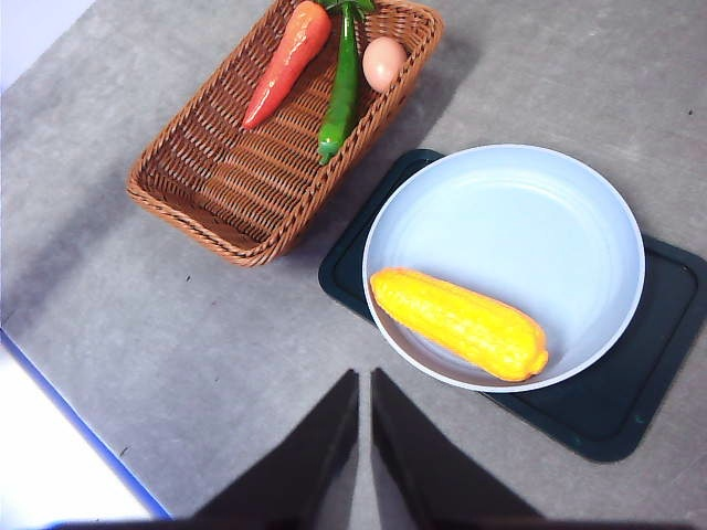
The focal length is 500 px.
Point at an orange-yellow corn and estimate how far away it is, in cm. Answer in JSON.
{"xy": [458, 322], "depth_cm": 33.5}
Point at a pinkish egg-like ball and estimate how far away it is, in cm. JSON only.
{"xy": [383, 62], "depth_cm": 46.2}
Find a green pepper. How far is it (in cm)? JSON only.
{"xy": [340, 93], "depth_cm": 47.2}
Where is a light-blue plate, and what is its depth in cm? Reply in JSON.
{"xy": [519, 211], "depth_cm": 40.3}
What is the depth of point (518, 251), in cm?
39.0
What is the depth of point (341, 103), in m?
0.465
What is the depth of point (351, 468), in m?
0.101
